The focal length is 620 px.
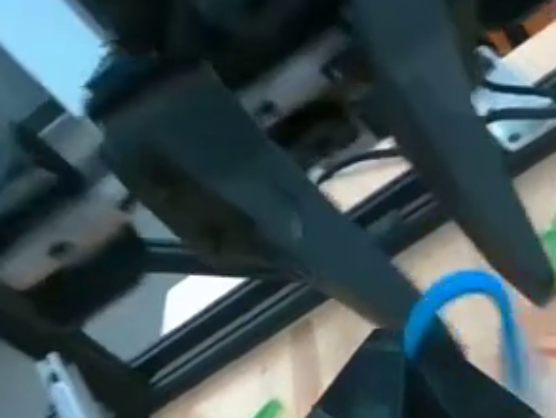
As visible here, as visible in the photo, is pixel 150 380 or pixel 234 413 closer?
pixel 234 413

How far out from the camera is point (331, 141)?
0.564 ft

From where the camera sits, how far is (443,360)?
3.43 inches

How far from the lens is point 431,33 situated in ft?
0.420

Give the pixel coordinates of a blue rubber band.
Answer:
[469, 306]

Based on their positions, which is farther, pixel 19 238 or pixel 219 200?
pixel 19 238

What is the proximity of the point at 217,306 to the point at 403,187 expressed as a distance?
20.8 cm

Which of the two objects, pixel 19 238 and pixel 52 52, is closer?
pixel 19 238

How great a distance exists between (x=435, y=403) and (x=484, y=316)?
335 millimetres

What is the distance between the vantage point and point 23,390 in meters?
2.854

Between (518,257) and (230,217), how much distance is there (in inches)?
2.58

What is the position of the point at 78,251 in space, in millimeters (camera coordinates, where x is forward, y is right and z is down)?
(162, -50, 11)

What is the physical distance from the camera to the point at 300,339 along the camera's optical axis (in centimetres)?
50.4

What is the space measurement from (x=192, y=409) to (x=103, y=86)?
0.441 meters

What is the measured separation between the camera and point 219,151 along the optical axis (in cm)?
13.0

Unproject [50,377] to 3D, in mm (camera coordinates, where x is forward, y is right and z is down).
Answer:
(521, -185, 139)

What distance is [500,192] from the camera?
0.373ft

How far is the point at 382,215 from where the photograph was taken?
523 mm
